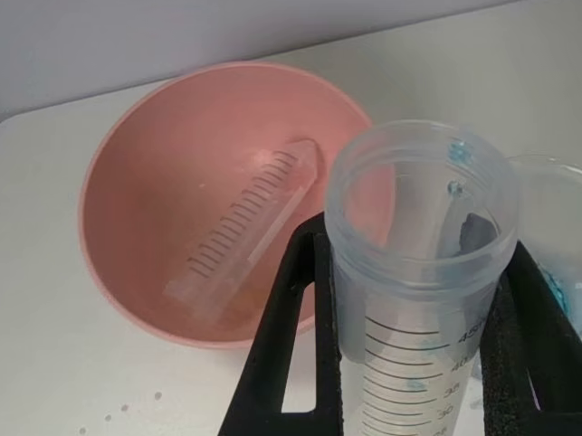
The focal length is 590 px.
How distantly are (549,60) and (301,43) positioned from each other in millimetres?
165

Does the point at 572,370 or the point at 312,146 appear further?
the point at 312,146

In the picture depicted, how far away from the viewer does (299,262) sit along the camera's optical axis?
0.116 metres

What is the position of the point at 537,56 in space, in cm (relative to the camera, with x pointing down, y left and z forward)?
(-10.6, -16.2, 37.5)

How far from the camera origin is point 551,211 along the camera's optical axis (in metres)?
0.239

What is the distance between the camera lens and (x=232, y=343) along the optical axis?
261mm

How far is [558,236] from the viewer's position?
24.2 cm

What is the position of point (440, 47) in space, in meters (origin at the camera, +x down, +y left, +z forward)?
(-0.114, -0.101, 0.389)

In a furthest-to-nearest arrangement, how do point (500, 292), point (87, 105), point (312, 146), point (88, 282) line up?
point (87, 105) > point (88, 282) > point (312, 146) > point (500, 292)

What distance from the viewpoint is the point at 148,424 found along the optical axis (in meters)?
0.324

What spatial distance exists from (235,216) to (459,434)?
16.3 centimetres

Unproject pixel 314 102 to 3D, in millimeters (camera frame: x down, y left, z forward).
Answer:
(-59, -13, 308)

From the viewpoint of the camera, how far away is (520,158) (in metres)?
0.348

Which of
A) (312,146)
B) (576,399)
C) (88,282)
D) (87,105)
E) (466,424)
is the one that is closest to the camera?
(576,399)

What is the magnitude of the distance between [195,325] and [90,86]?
199 mm

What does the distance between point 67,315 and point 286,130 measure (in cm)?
17.1

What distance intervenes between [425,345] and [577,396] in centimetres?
3.3

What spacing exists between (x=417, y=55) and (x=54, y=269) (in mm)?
269

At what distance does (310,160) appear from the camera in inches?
12.85

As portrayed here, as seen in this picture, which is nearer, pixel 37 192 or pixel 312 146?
pixel 312 146

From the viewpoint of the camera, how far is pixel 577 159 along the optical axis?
342mm

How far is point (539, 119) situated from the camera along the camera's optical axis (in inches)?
14.04

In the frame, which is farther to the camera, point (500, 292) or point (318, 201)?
point (318, 201)
